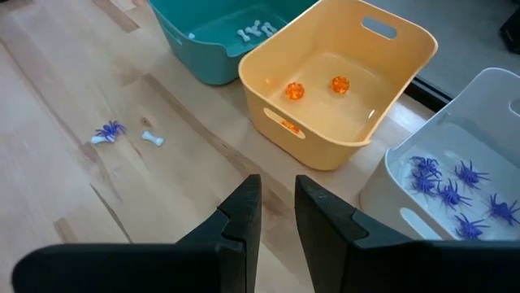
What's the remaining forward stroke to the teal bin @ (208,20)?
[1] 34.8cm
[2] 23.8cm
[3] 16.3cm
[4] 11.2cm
[1]

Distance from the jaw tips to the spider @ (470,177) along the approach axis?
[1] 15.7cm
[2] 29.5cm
[1]

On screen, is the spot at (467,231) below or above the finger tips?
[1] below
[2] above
[1]

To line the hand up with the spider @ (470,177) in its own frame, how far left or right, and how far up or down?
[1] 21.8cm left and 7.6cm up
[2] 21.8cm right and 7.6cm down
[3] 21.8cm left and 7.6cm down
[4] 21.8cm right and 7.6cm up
[2]

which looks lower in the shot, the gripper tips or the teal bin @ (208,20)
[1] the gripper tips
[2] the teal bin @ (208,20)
[1]

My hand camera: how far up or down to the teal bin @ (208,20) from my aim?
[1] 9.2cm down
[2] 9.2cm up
[2]

